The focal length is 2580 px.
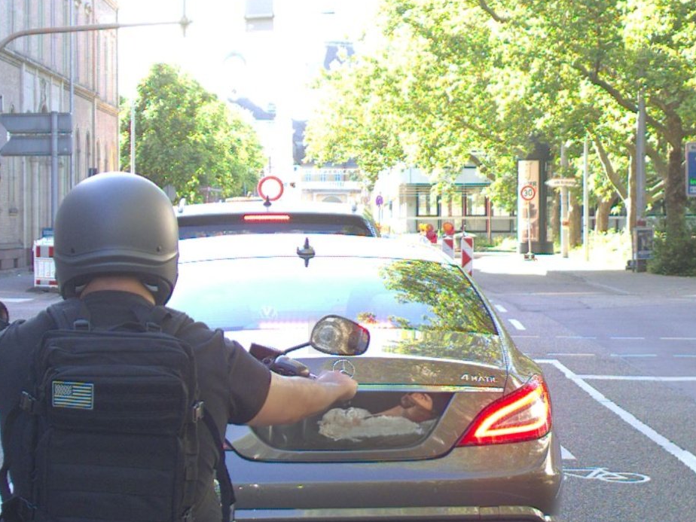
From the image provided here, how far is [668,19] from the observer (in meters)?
59.3

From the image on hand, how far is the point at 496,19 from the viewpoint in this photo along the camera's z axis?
77.2m

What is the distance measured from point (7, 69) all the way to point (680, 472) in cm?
4964

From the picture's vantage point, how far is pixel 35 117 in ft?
213

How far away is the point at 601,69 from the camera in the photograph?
75647 mm

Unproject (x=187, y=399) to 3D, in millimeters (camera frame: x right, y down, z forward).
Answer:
(-301, 259, 4862)

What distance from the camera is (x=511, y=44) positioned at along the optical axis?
249 feet

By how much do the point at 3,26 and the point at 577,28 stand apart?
16158mm

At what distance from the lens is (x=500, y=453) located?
936 centimetres

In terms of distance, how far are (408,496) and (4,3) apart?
55.5 metres

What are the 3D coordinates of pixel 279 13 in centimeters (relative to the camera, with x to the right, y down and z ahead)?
(-139, -492, 5185)

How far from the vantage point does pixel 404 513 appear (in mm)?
9056

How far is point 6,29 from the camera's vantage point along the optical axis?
209 feet

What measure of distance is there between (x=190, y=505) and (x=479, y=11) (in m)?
72.5

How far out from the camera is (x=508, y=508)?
9.15 meters

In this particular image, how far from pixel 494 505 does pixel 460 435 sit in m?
0.28

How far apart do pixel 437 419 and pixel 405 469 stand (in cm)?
23

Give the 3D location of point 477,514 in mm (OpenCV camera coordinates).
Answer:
(459, 893, 9145)
